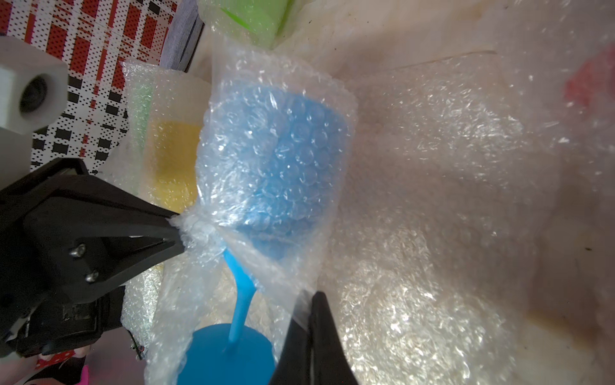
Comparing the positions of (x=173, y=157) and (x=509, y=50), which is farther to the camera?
(x=173, y=157)

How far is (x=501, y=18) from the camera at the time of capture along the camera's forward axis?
145 mm

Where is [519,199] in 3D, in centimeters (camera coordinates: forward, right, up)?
(12.7, 12.4, -0.5)

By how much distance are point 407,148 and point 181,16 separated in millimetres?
481

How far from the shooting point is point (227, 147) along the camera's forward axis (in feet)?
0.343

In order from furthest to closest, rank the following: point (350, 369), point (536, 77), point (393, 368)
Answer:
point (393, 368) → point (536, 77) → point (350, 369)

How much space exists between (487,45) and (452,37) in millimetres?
24

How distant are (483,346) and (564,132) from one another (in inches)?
4.87

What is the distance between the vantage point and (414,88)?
0.559 ft

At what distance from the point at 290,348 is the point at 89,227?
139mm

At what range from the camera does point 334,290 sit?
0.189 metres

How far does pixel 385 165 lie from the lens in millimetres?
174

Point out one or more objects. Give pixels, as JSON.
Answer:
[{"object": "stem", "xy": [241, 300]}]

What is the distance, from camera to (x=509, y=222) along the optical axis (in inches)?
5.04

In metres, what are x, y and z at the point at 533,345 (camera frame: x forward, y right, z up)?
(0.118, 0.123, -0.080)

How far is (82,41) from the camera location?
471mm

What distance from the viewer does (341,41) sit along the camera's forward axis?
22.0cm

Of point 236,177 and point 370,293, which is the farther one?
point 370,293
